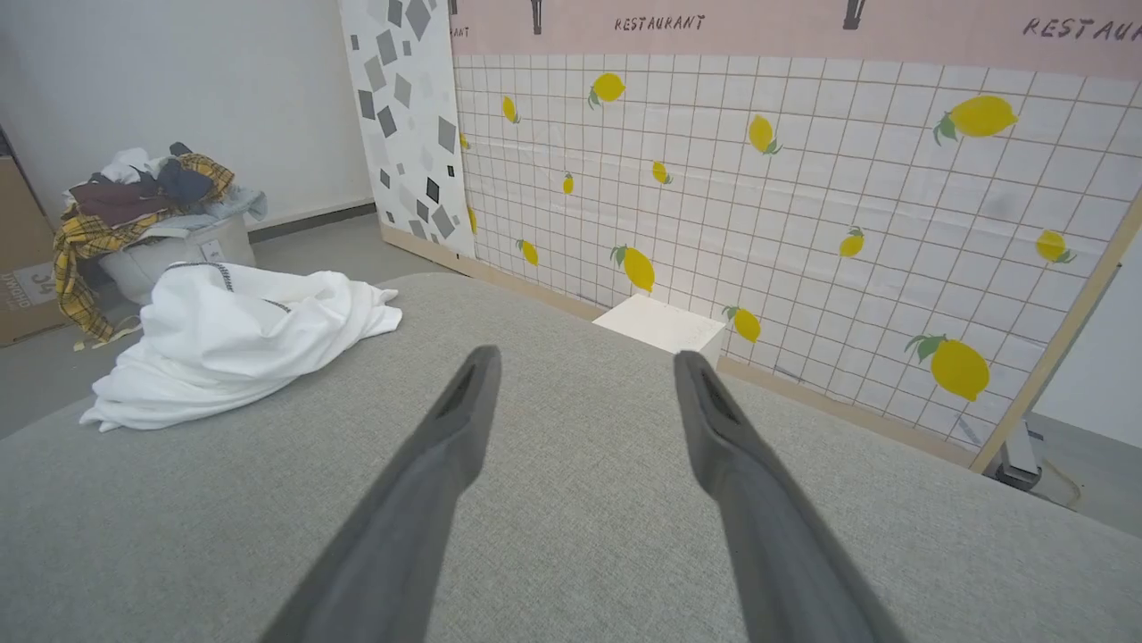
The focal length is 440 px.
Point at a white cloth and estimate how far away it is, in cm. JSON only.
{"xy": [224, 349], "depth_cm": 31.3}
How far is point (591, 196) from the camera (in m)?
1.01
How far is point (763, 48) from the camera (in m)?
0.69
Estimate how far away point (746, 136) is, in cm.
75.3
